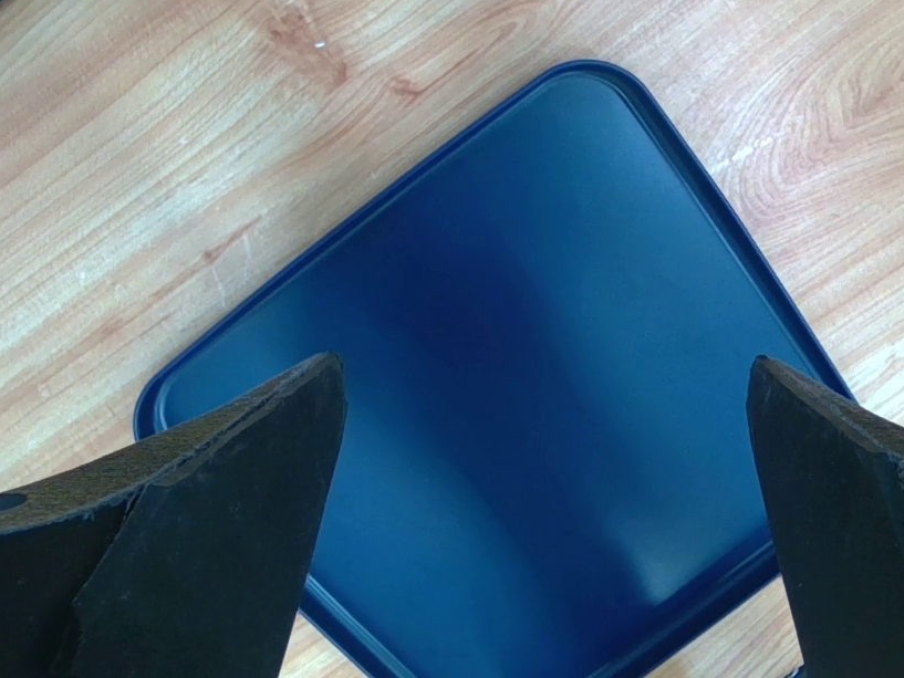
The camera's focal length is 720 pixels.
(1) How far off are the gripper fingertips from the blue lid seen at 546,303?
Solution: 82 millimetres
